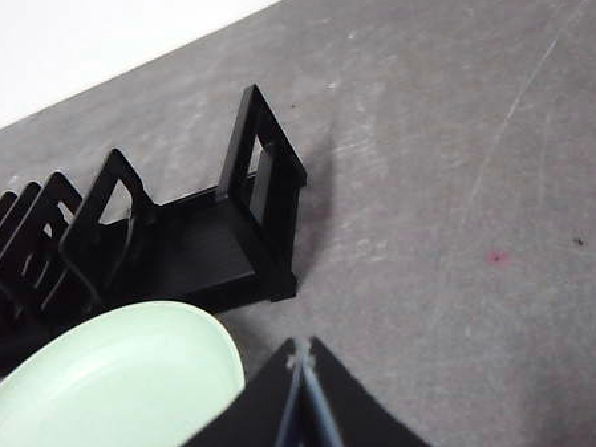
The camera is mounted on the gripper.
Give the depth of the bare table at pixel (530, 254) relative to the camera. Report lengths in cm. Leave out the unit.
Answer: 28.7
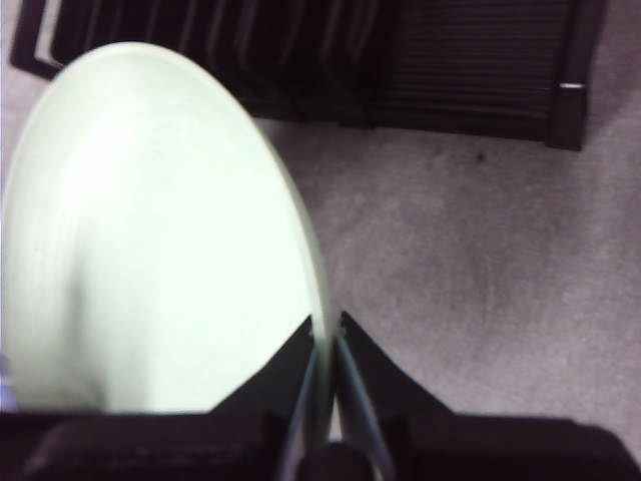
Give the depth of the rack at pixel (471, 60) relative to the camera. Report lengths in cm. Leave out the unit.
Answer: 25.7
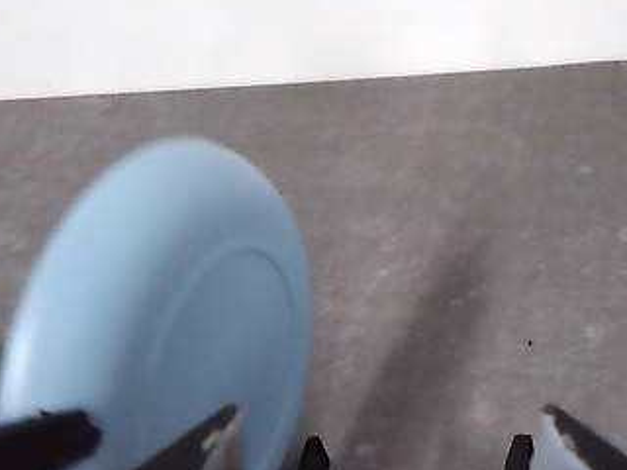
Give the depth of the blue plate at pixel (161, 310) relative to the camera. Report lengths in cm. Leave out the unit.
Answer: 32.7
